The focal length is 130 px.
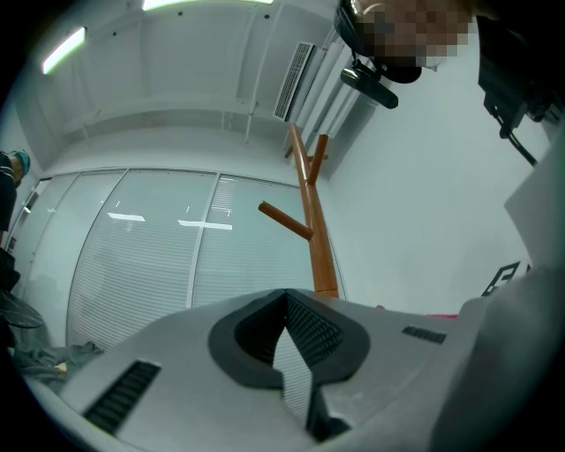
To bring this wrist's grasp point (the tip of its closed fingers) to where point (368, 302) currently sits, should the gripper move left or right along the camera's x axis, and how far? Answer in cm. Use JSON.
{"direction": "right", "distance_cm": 68.9}

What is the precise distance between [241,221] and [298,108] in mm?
1289

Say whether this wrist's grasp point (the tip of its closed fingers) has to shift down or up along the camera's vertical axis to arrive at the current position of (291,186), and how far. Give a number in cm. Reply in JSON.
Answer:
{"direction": "up", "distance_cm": 47.0}

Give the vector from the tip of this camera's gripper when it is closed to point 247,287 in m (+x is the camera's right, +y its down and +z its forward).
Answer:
(-0.226, 0.309, 0.627)

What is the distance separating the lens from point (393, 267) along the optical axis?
797mm

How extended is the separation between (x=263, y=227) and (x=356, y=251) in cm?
86.4

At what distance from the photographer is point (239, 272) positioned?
2.517ft

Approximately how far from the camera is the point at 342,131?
1.424m

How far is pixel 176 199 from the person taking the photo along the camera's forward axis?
0.847 m

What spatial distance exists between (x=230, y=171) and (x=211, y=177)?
203mm

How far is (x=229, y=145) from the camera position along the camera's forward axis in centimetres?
138.7

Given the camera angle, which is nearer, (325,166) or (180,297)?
(180,297)

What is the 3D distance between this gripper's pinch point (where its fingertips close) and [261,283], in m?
0.746

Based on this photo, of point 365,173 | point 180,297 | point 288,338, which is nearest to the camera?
point 180,297

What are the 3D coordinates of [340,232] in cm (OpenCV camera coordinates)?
(54.6, 6.0, 124.2)

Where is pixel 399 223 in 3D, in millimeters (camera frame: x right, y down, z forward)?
(846, -20, 801)

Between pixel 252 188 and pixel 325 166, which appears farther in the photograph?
pixel 325 166

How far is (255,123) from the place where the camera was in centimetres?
155.0

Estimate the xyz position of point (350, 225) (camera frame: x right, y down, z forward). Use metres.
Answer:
(0.651, -0.009, 1.243)

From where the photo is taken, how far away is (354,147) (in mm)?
1247

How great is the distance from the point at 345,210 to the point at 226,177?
1222mm

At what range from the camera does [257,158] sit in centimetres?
141.7

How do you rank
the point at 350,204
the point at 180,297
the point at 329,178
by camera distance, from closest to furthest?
the point at 180,297, the point at 350,204, the point at 329,178

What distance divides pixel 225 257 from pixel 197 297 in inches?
11.23

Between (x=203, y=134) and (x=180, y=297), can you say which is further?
(x=203, y=134)

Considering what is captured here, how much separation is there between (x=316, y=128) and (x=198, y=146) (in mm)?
1326

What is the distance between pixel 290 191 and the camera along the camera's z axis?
131.9 centimetres
